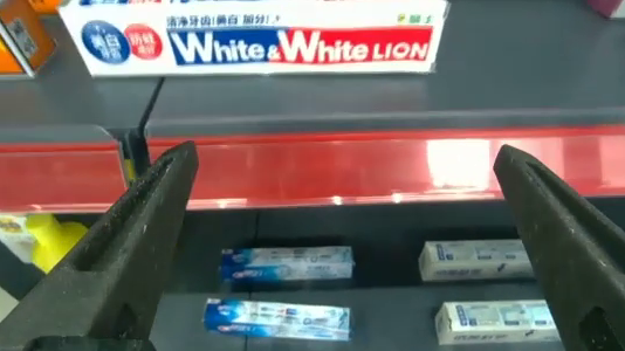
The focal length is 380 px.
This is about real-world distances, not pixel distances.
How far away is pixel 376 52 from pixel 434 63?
0.038 meters

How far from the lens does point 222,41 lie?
226 mm

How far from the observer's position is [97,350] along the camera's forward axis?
0.211 ft

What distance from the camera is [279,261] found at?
605 mm

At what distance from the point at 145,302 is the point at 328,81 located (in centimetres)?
17.8

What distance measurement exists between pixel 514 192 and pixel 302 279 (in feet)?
1.737

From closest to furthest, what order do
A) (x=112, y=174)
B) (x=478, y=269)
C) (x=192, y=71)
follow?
1. (x=112, y=174)
2. (x=192, y=71)
3. (x=478, y=269)

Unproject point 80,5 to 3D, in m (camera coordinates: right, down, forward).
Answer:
(-0.131, -0.097, 0.217)

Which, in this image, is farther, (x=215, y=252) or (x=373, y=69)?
(x=215, y=252)

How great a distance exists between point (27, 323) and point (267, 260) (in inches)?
21.70

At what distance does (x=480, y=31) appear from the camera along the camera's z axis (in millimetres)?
281

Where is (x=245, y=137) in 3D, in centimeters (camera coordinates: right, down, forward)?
(-3.6, -2.0, 20.6)

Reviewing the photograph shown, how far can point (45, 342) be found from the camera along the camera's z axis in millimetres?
64

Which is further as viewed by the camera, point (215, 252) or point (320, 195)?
point (215, 252)

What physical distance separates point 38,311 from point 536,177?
123 millimetres

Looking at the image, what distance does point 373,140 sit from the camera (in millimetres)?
209

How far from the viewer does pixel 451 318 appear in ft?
1.711

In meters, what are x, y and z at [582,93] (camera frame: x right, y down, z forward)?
(0.160, -0.049, 0.224)

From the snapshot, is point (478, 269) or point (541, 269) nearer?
point (541, 269)

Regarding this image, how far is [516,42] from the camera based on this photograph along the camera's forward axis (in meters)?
0.269

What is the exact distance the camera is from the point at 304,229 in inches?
27.12

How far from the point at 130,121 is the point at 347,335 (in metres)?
0.450

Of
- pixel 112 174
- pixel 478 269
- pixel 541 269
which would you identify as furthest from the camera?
pixel 478 269
